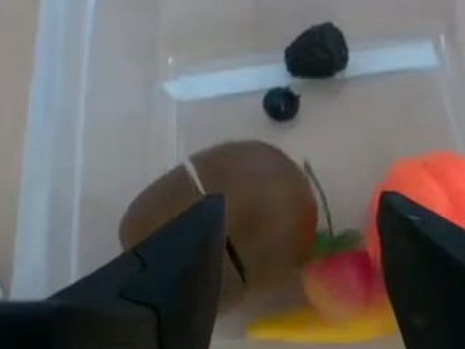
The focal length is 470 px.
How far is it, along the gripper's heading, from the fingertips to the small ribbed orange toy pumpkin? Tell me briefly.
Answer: 3.1 cm or so.
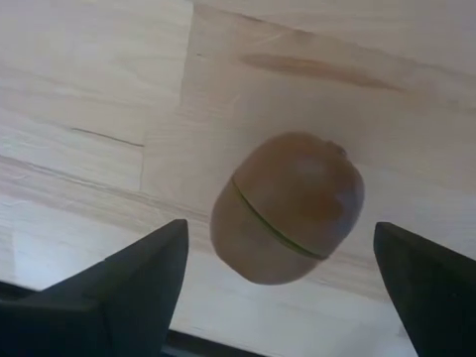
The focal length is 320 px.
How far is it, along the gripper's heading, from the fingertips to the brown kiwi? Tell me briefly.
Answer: 0.7 cm or so.
